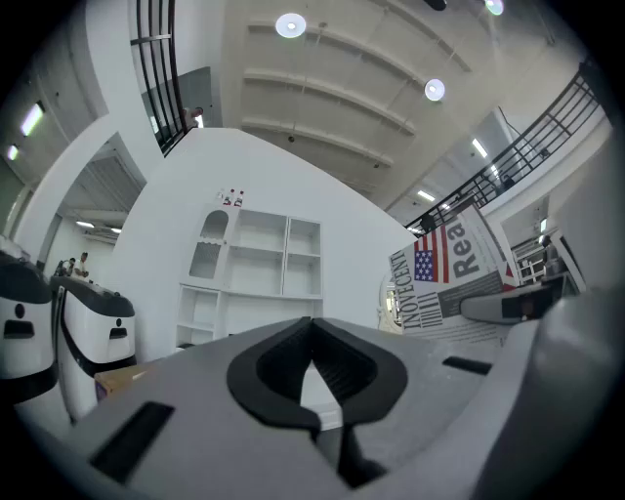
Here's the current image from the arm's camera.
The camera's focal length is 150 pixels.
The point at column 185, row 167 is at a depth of 1.33 metres.
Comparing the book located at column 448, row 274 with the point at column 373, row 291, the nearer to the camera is the book located at column 448, row 274.
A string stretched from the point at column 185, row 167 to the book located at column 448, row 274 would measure 2.33 metres.
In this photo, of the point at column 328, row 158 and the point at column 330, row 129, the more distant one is the point at column 328, row 158.
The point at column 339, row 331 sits 0.08 metres from the camera.
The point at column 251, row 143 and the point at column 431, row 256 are 2.51 metres apart.
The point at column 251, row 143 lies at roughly 1.83 metres from the camera.
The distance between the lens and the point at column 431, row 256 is 0.19 metres.
